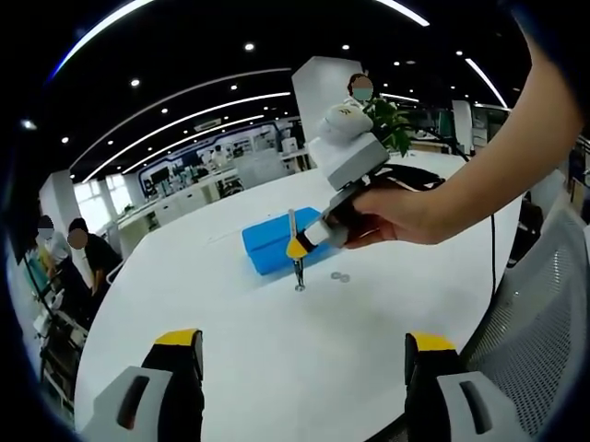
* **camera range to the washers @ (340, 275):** 0.304 metres
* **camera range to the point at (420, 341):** 0.079 metres
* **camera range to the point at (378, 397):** 0.132 metres
